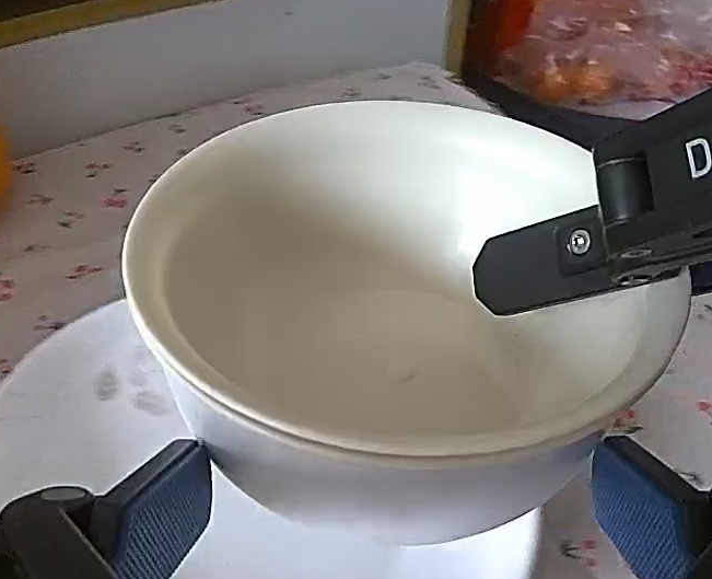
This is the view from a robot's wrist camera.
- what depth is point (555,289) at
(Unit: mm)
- 152mm
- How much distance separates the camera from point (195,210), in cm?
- 17.1cm
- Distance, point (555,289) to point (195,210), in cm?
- 7.6cm
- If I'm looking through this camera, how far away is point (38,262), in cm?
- 37.1cm
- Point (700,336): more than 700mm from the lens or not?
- no
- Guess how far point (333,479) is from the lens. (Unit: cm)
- 12.2cm
